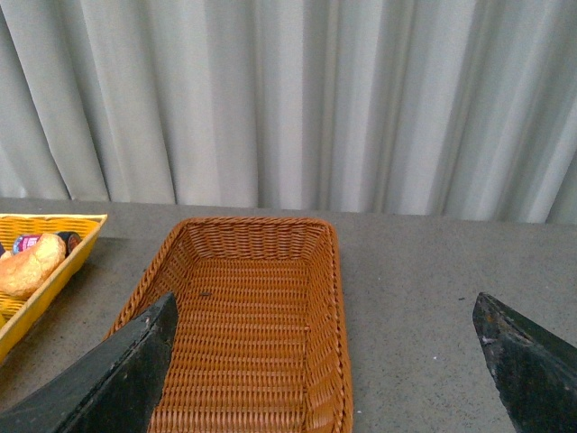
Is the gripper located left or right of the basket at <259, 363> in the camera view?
right
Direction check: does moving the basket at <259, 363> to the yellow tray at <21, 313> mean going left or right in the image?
left
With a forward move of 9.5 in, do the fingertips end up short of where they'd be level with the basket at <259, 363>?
no
